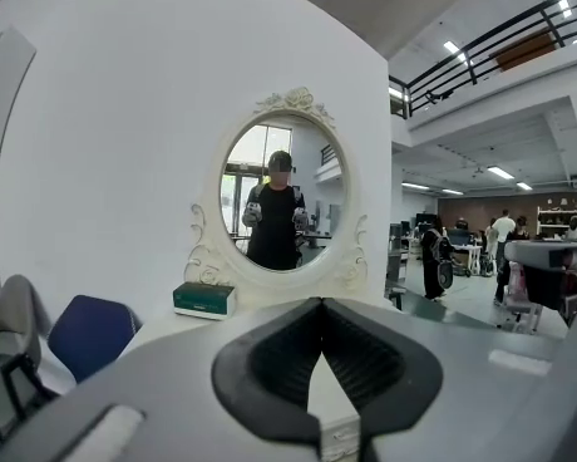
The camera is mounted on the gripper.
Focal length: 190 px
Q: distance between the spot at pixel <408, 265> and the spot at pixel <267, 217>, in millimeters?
They're about 4277 mm apart.

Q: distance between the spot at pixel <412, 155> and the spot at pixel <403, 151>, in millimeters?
They're about 352 mm apart.

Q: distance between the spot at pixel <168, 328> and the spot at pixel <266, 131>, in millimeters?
They're about 662 mm apart.

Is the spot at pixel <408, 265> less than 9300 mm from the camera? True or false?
true

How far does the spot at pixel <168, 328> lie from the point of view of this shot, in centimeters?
The spot at pixel <168, 328> sits about 46.3 cm away.

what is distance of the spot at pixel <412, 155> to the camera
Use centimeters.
Looks like 288.4 cm.

